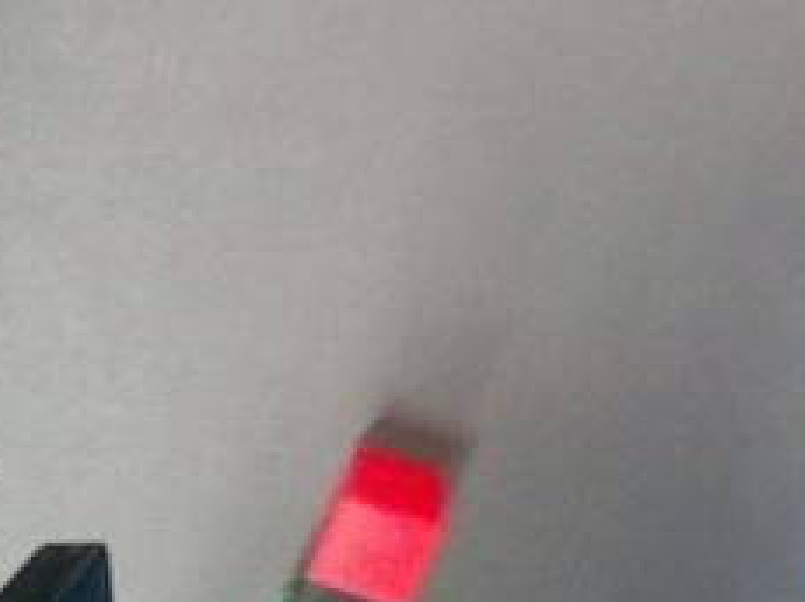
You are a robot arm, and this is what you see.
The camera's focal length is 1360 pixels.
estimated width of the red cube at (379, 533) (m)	0.037
